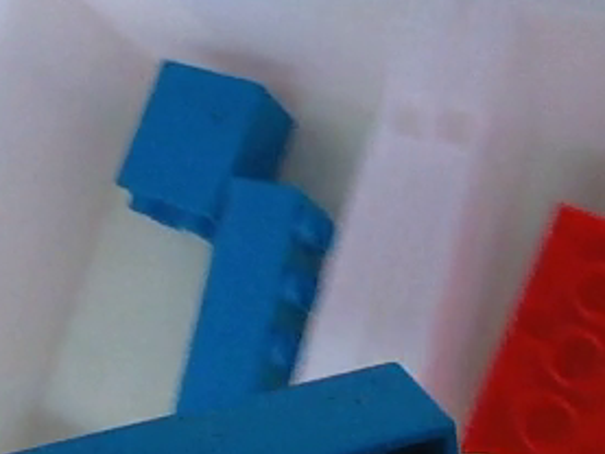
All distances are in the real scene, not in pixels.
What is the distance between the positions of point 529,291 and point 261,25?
9.0 centimetres

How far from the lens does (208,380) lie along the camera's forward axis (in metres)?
0.214

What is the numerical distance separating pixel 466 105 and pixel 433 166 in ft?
0.043

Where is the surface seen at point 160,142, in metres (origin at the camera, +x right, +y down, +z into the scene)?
(-0.039, -0.023, 0.229)

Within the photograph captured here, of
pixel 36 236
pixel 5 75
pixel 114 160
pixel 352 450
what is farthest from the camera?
pixel 114 160

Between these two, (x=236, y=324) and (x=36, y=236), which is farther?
(x=36, y=236)

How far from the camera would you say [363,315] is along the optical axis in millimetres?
160

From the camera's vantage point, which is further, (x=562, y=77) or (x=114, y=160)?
(x=114, y=160)

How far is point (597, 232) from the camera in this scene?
20.2cm

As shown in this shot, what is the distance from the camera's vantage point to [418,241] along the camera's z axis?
0.160 metres

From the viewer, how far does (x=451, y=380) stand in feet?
0.617

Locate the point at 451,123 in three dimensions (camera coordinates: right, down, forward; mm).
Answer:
(28, -20, 163)

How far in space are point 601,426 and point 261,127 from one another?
0.109 meters

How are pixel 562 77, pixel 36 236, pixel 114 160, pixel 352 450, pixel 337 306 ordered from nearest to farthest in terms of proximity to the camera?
pixel 352 450
pixel 337 306
pixel 562 77
pixel 36 236
pixel 114 160

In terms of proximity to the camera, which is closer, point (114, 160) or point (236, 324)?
point (236, 324)

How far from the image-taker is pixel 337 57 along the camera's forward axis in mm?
215

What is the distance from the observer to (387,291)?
0.160m

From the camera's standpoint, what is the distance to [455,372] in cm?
19.3

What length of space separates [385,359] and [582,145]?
3.86 inches

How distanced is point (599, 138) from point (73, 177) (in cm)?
14.6

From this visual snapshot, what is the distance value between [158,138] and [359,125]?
5.9 centimetres

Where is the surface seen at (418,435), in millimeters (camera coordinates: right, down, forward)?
(11, 19, 82)

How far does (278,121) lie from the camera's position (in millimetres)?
239
